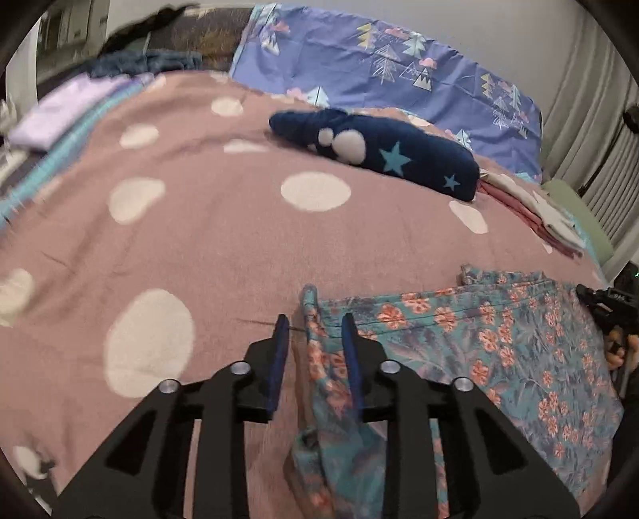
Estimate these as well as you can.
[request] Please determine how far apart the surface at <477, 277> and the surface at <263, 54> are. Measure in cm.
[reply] 93.1 cm
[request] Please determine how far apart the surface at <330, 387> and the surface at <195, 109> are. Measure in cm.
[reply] 49.9 cm
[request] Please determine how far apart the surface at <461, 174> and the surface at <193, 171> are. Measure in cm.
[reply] 36.4 cm
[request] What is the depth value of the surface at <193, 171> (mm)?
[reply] 247 mm
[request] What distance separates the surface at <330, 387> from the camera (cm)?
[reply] 10.8 cm
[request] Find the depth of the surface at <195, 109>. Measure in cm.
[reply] 36.7 cm
